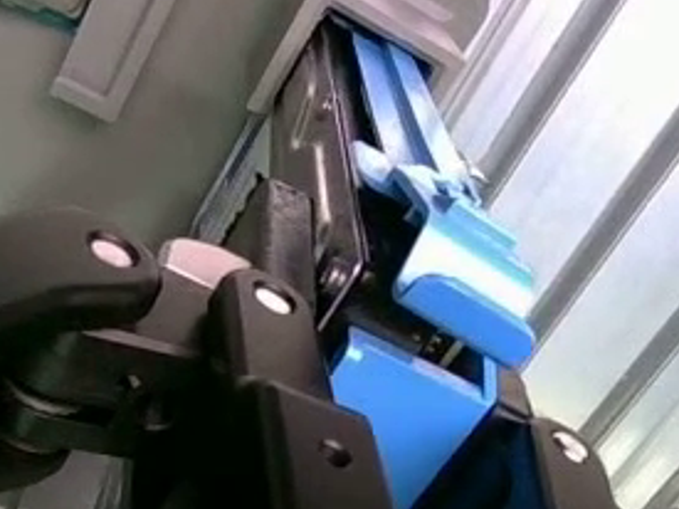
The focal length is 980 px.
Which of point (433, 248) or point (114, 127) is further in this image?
point (114, 127)

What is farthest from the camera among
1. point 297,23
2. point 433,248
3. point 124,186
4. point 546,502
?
point 124,186

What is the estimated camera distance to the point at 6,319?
0.091 meters

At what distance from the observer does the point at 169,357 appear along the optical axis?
105 millimetres

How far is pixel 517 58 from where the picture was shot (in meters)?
0.269

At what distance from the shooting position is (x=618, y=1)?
26.4 centimetres

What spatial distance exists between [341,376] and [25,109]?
0.562 feet

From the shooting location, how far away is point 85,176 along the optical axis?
0.267m

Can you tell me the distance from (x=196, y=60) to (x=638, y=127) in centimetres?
12.3

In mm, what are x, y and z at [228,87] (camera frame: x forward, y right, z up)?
(258, -29, 43)

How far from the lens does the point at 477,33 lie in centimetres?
26.0

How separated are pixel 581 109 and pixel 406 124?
11.3 cm

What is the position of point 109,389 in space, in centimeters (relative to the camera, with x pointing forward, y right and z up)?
(10.3, -2.5, -1.4)

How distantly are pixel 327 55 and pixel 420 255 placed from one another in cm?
8.9

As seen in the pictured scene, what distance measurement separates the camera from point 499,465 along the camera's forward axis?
121 mm

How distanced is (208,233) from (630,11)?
0.411 ft

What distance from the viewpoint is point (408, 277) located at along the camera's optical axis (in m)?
0.126

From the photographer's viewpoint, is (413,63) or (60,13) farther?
(60,13)

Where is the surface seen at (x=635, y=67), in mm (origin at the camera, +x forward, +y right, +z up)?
(272, 79, 49)

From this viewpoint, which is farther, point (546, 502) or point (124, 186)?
point (124, 186)

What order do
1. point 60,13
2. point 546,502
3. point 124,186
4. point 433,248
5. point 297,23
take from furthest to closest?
point 124,186 → point 60,13 → point 297,23 → point 433,248 → point 546,502

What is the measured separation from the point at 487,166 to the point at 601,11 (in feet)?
0.163

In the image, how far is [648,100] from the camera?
276 millimetres
